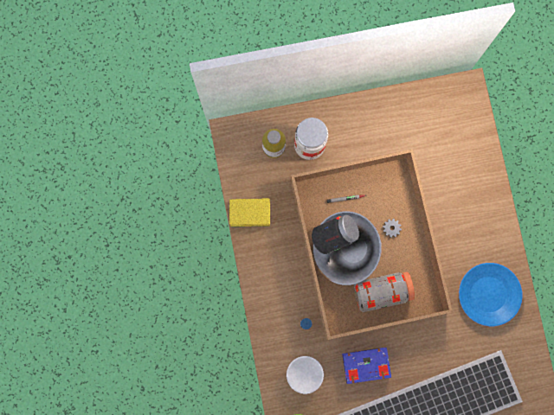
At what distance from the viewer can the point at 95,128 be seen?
3059 mm

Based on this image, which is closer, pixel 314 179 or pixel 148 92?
pixel 314 179

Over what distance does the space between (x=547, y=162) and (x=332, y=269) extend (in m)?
1.22

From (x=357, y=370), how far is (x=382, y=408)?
0.11m

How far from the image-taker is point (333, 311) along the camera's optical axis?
2164 mm

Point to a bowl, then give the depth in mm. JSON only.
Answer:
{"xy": [305, 374], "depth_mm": 2142}

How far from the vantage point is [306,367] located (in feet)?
7.04

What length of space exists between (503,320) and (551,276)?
3.049ft

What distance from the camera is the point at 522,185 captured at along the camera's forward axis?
9.961ft

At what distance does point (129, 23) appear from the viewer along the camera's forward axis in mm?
3111

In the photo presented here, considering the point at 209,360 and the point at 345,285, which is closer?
the point at 345,285

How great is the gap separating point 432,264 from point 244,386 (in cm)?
101.2

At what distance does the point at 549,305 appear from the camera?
9.777 ft

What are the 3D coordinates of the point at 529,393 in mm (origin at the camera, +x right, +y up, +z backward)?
(606, -448, -2141)

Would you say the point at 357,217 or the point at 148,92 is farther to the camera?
the point at 148,92

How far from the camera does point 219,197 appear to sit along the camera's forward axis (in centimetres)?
302.7

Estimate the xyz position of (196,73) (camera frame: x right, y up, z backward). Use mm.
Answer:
(-177, 295, -1951)

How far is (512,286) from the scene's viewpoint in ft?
7.10

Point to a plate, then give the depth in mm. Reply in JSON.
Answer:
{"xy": [490, 294], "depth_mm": 2170}
